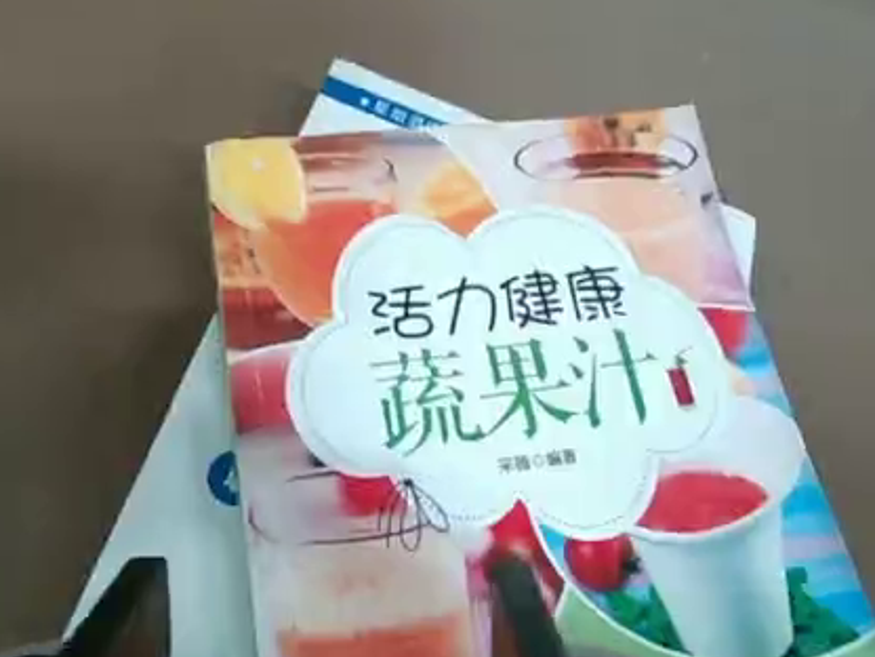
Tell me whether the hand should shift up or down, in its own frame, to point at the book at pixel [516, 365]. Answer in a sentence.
In the gripper's frame, the vertical direction toward the book at pixel [516, 365] is up.

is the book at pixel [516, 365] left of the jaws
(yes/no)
No.

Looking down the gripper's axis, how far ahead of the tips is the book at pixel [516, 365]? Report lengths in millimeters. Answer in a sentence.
Counting only the direction the gripper points, the book at pixel [516, 365] is ahead of the jaw tips by 105 mm.

